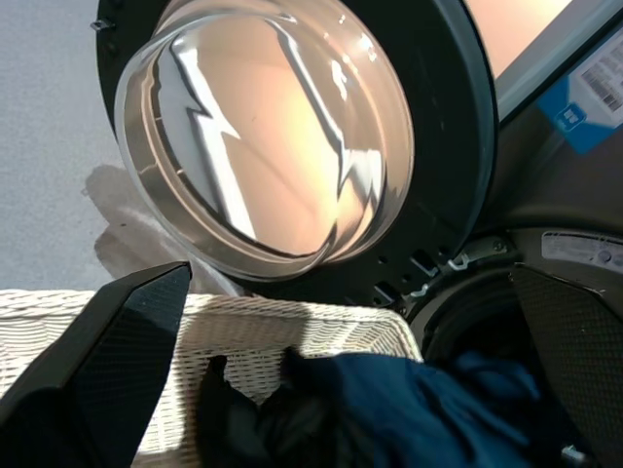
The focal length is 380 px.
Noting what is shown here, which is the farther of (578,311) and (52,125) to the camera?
(52,125)

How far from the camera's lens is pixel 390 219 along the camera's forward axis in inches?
14.11

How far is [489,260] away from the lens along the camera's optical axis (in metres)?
0.368

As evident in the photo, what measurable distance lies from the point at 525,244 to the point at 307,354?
253 millimetres

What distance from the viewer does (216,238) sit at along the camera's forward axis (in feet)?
1.409

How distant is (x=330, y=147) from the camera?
31.6 centimetres

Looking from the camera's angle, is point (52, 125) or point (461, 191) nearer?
point (461, 191)

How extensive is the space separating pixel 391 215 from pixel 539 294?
261 mm

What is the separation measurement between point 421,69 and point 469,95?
3.9 cm

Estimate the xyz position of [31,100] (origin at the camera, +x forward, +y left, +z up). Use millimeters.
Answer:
(705, 525, 259)

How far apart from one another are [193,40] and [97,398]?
1.010 ft

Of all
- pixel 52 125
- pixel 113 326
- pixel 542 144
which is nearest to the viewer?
pixel 113 326

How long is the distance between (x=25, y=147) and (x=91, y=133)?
12.3 centimetres

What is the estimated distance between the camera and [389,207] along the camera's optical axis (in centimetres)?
34.4

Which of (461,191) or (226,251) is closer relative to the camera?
(461,191)

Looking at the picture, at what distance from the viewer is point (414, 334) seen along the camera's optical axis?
0.454 m

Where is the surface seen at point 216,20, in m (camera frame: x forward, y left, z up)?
(0.287, 0.071, 0.166)

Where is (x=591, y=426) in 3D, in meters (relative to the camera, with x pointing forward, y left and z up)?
(0.079, -0.060, -0.040)

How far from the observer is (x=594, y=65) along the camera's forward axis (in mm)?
264

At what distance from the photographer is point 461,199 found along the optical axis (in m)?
0.315

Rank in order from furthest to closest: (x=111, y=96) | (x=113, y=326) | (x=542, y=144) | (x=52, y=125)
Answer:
(x=52, y=125), (x=111, y=96), (x=542, y=144), (x=113, y=326)

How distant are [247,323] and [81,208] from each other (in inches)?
17.95

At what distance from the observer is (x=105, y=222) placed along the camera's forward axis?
0.647 metres
